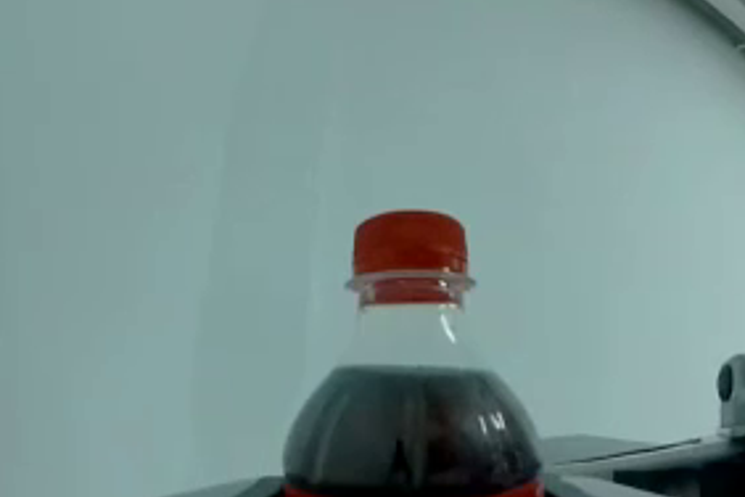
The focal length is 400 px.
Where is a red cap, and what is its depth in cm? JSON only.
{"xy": [410, 239], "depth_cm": 10.6}
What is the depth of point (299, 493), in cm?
8.9
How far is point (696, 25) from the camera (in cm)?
133.5
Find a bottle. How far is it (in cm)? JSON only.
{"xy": [410, 456], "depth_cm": 8.4}
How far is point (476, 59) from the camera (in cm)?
82.4
